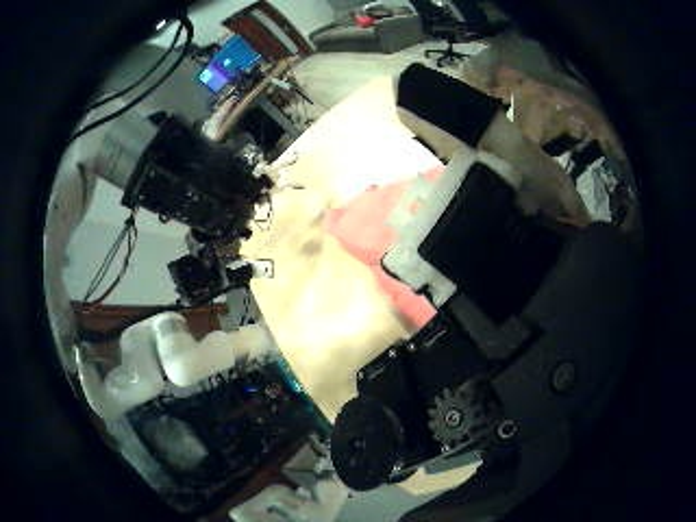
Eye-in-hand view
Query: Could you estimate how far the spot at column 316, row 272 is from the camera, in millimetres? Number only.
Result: 353
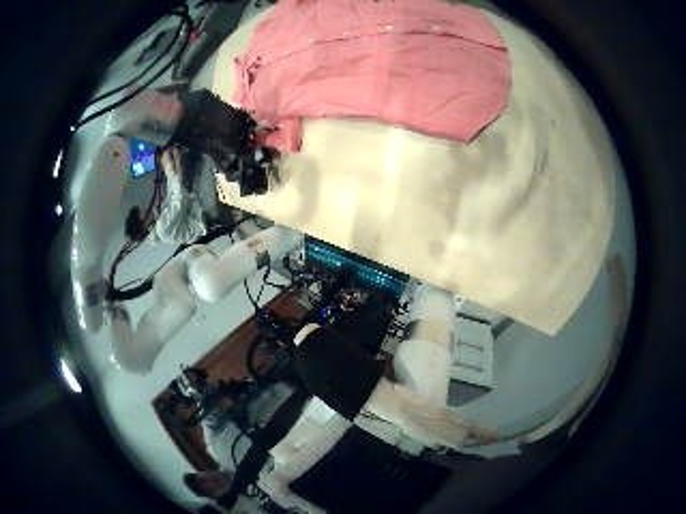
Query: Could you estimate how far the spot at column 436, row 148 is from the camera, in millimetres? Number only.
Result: 187
